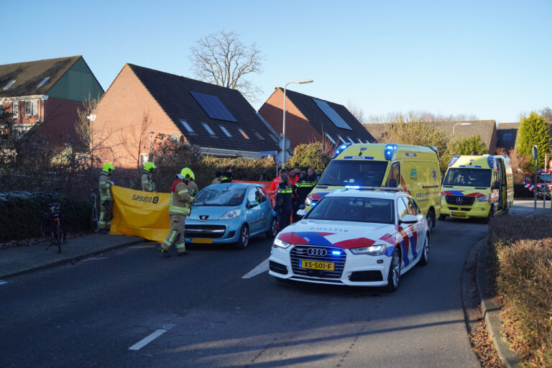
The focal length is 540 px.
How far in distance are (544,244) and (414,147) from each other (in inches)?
393

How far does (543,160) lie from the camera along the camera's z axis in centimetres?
6084

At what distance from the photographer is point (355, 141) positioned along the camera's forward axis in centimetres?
4944

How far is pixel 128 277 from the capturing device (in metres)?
9.30

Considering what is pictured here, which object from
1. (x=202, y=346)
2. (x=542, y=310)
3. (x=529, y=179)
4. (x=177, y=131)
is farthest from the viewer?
(x=529, y=179)

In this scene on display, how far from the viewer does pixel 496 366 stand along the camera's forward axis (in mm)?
5207

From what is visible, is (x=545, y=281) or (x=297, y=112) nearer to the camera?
(x=545, y=281)

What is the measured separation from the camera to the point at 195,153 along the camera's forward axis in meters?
22.3

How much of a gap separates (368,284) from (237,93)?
37.1m

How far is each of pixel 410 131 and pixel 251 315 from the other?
42331mm

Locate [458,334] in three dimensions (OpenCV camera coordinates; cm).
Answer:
(214, 176, 628)

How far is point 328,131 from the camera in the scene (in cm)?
4772

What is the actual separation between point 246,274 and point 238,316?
282 centimetres

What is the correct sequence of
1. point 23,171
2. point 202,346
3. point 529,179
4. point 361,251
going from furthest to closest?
point 529,179 > point 23,171 > point 361,251 > point 202,346

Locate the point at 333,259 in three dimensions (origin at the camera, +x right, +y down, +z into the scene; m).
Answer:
(0.84, 1.10, 7.86)

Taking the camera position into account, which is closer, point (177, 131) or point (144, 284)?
point (144, 284)

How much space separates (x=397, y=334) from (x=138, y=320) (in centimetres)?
311

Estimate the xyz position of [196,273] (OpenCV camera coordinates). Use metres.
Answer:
(-1.43, 1.61, 9.66)

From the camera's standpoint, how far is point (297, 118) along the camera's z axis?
47000 millimetres

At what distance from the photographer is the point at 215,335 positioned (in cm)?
602

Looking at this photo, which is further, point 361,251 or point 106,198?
point 106,198

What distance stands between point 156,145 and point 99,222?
359 inches

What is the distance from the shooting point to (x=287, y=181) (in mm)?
14930
